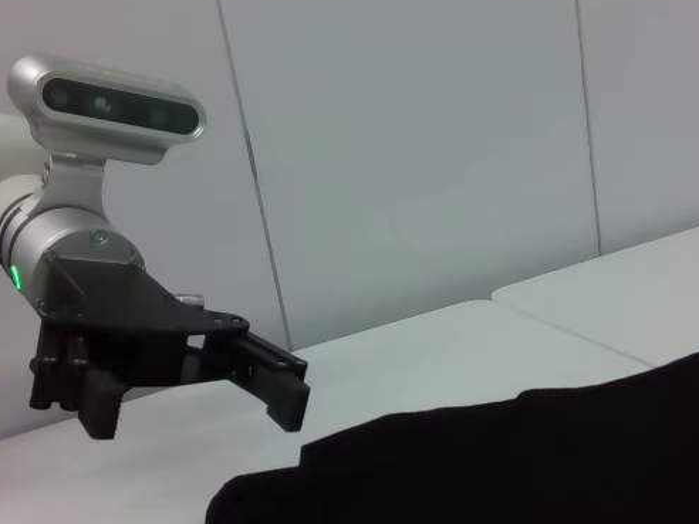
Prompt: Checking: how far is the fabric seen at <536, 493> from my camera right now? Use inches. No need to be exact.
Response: 22 inches

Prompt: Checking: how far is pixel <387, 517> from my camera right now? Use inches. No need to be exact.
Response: 22 inches

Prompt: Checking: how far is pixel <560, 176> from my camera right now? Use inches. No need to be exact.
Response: 40 inches

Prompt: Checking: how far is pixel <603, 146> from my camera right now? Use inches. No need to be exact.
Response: 40 inches

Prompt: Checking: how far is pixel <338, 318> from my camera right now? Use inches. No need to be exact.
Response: 38 inches

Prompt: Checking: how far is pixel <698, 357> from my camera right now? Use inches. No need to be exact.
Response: 27 inches

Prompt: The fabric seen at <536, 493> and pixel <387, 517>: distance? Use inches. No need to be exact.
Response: 4 inches

